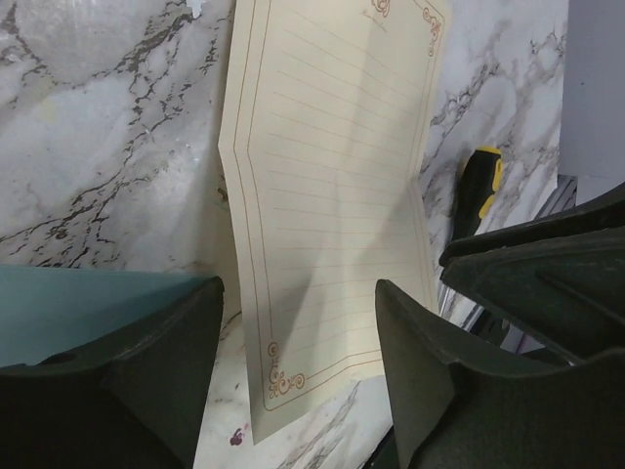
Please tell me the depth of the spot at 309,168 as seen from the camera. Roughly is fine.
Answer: 7 inches.
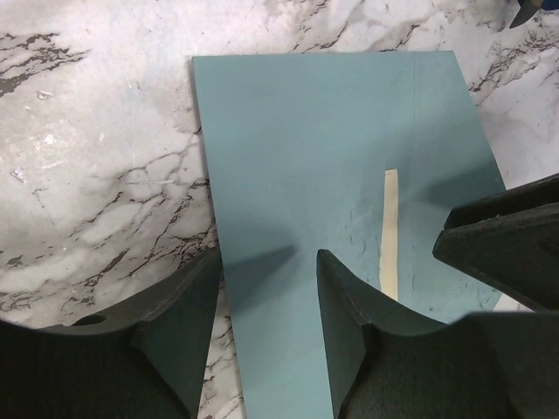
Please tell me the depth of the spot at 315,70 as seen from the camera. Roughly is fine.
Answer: 6 inches.
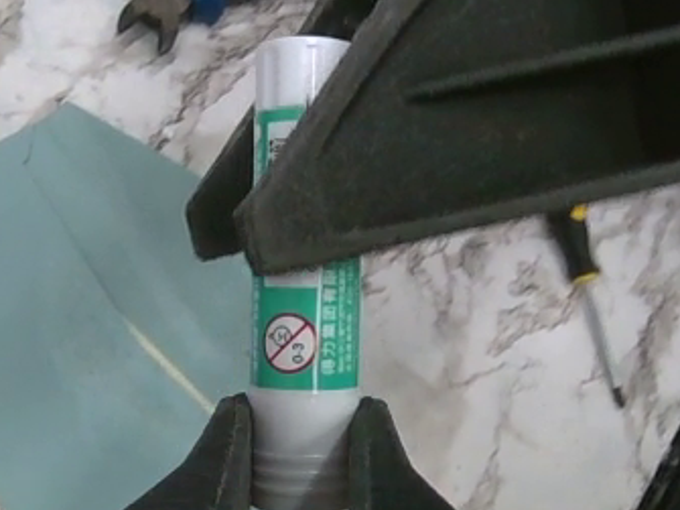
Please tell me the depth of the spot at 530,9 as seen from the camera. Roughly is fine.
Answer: 5 inches.
